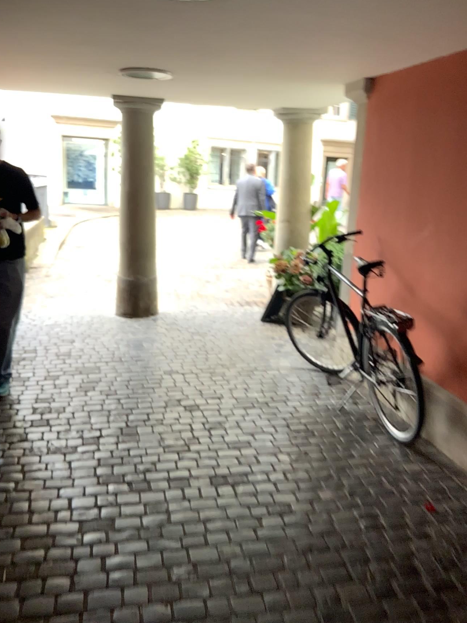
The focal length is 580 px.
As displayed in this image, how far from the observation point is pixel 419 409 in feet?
9.79

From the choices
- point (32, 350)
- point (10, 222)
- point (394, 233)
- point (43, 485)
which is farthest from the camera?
point (32, 350)

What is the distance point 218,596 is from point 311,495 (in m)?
0.81

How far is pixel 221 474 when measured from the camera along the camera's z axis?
9.46 feet

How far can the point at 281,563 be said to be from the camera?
2.23m

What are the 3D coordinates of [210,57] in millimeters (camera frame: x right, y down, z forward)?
(-133, -1488, 3368)

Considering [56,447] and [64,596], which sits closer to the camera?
[64,596]

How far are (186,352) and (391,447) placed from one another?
206 cm

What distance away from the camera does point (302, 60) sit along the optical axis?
3.32m

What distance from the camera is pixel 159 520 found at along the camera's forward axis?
2.48 metres

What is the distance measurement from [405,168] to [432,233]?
554 mm

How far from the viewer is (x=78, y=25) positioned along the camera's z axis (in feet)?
8.99

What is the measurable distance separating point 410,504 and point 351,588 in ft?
2.33

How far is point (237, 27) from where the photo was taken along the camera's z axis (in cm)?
260

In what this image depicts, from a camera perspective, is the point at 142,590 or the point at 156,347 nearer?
the point at 142,590

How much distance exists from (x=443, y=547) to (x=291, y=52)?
2.53 m

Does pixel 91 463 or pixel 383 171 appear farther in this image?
pixel 383 171

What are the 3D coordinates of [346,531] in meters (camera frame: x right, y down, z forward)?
(0.48, 0.93, 2.47)

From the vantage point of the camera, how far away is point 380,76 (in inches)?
154

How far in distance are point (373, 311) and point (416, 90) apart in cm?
139

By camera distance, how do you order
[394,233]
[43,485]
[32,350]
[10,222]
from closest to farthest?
[43,485], [10,222], [394,233], [32,350]

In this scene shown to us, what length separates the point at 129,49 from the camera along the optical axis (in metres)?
3.30

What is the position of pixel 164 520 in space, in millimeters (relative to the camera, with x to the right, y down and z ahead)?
(-290, 883, 2484)
